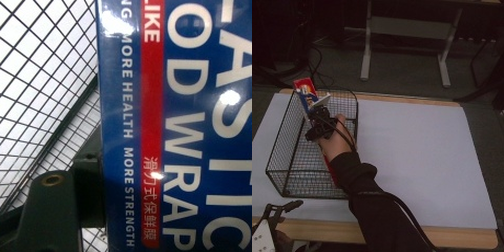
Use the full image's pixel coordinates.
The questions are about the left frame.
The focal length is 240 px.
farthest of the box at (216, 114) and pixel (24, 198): pixel (24, 198)
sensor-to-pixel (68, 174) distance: 6.5 cm
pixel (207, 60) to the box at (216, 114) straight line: 1.2 cm
